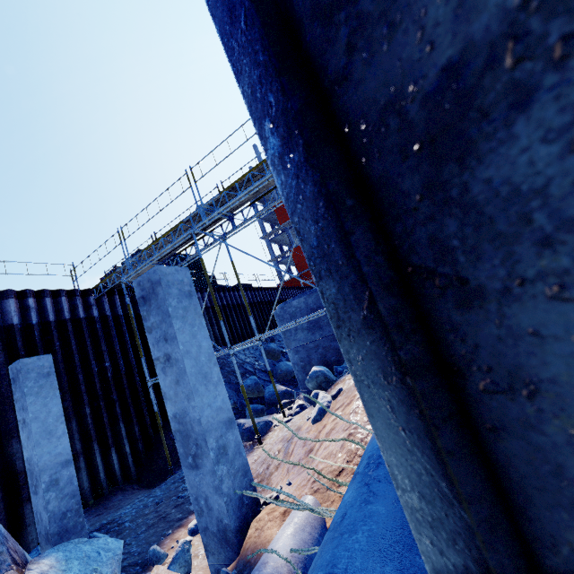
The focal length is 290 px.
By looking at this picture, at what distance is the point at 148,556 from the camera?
17.1ft

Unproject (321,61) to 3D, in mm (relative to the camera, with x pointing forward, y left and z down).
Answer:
(375, -45, -294)

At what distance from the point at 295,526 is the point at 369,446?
1850mm

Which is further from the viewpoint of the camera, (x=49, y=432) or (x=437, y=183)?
(x=49, y=432)

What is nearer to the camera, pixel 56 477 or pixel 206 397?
pixel 206 397

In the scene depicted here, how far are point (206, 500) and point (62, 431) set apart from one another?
4.94 metres

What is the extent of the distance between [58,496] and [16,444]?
393 cm

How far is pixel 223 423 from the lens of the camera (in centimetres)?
408

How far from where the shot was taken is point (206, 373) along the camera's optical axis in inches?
165

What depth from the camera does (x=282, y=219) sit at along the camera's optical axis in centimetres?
4362

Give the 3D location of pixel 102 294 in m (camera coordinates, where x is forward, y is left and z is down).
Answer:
(12.30, 7.90, 0.33)

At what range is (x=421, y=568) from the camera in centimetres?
92

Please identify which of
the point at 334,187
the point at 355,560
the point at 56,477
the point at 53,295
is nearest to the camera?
the point at 334,187

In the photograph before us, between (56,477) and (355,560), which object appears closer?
(355,560)

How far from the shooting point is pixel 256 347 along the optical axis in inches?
725

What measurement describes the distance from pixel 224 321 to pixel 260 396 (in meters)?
6.28

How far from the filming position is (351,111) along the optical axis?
351 mm

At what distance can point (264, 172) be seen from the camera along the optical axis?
8.55 m

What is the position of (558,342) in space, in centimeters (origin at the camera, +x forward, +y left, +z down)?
(22, -21, 4)

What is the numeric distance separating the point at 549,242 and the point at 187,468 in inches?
186

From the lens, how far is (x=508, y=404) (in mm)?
268

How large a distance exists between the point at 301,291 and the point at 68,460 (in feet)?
80.2

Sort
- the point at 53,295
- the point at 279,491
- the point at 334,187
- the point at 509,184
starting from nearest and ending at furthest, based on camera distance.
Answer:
the point at 509,184
the point at 334,187
the point at 279,491
the point at 53,295
